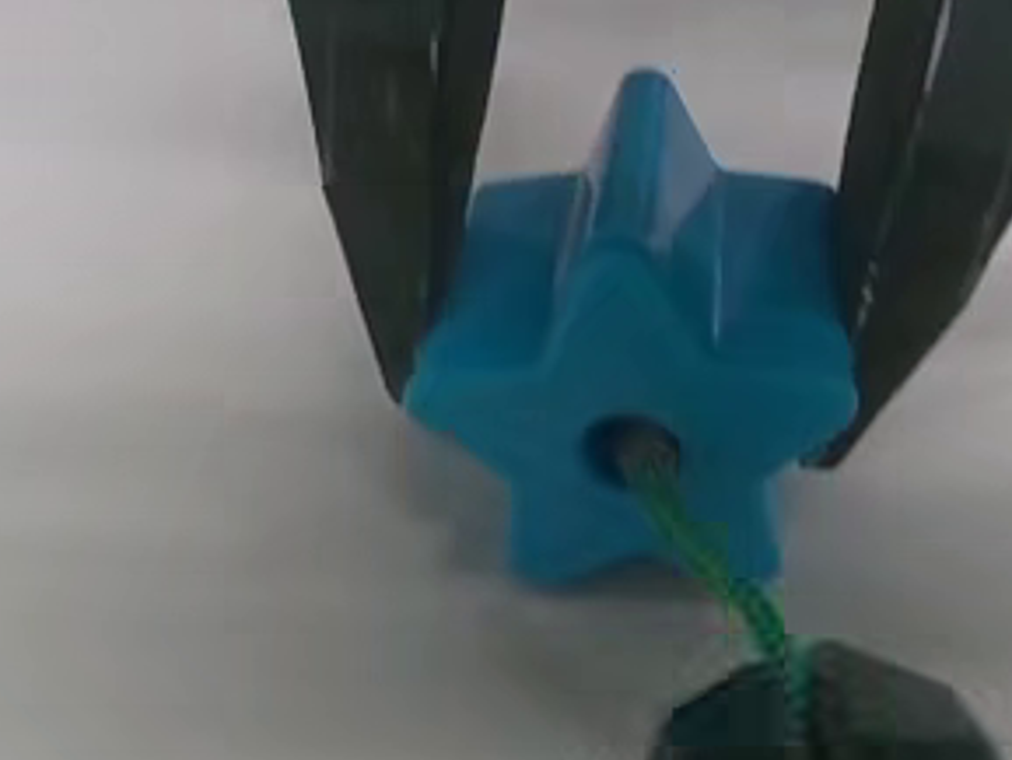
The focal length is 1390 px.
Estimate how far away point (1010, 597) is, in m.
0.122
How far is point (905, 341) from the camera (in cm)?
10.3
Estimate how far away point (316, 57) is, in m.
0.097
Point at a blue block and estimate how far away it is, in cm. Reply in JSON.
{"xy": [653, 288], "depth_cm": 9.1}
